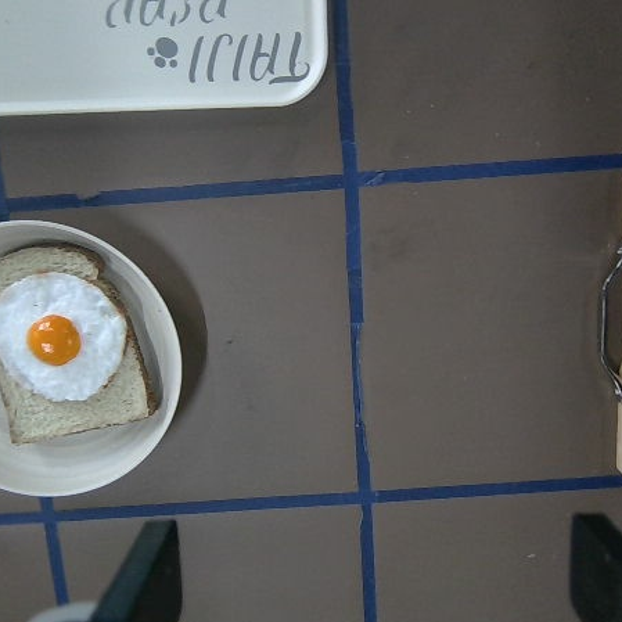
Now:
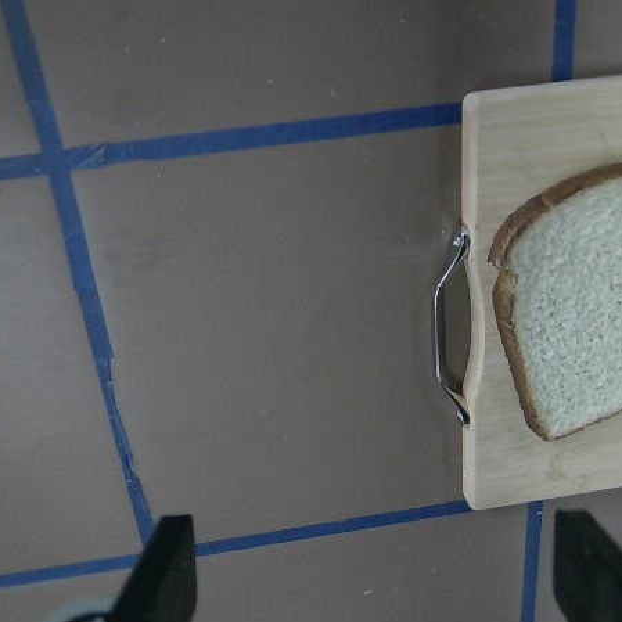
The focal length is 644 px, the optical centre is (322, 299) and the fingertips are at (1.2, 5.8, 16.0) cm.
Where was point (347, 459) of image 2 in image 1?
[524, 427]
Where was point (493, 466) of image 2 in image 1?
out of view
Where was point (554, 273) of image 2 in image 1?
out of view
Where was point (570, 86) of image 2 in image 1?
out of view
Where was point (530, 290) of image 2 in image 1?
out of view
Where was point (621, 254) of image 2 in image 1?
out of view
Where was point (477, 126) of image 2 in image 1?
out of view
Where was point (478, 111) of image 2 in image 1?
out of view
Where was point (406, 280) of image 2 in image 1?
[579, 281]
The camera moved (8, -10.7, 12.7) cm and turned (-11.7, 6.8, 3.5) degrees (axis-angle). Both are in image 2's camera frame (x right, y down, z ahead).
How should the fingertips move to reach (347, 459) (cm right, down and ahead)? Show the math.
Match in image 1: (524, 427)
Lens distortion: small
With the camera's turn undone = (524, 427) rotated by (11.7, -6.8, -3.5) degrees = (443, 282)
Parallax in y = 282 - 459 = -177 px
Pixels from centre = 282 - 299 = -17 px
Depth = (focal length * move down - pixels from centre * move ahead) / parallax = (644 * (-10.7) - (-17) * 12.7) / (-177) = (-6890.8 - (-215.9)) / (-177) = -6674.9 / (-177) = 37.7 cm
Right of the camera = (x - centre x) * depth / focal length = (347 - 322) * 37.7 / 644 = 1.5 cm
Down from the camera = (y - centre y) * depth / focal length = (459 - 299) * 37.7 / 644 = 9.4 cm
Offset = (right, down, depth) - fingertips = (1.5, 9.4, 37.7) - (1.2, 5.8, 16.0) = (0.3, 3.6, 21.7) cm
Is that point where the fingertips would close? no
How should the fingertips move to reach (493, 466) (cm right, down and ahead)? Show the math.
Match in image 1: out of view, so can't triangulate
Depth by eye: about 37.1 cm
Right of the camera = (x - centre x) * depth / focal length = (493 - 322) * 37.1 / 644 = 9.9 cm
Down from the camera = (y - centre y) * depth / focal length = (466 - 299) * 37.1 / 644 = 9.6 cm
Offset = (right, down, depth) - fingertips = (9.9, 9.6, 37.1) - (1.2, 5.8, 16.0) = (8.7, 3.8, 21.1) cm
Is that point where the fingertips would close? no
